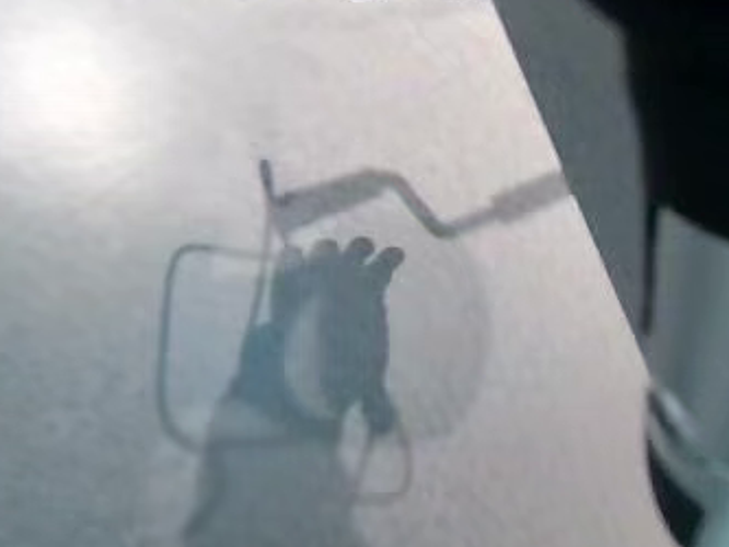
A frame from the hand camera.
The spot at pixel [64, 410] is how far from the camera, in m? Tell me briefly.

Along the camera's viewing axis, the spot at pixel [64, 410] is 0.418 m out.

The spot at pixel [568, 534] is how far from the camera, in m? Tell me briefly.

Along the camera's viewing axis, the spot at pixel [568, 534] is 0.477 m out.

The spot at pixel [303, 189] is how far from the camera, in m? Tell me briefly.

Along the camera's viewing axis, the spot at pixel [303, 189] is 0.452 m out.

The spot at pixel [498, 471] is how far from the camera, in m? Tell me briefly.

Along the camera's viewing axis, the spot at pixel [498, 471] is 0.469 m out.

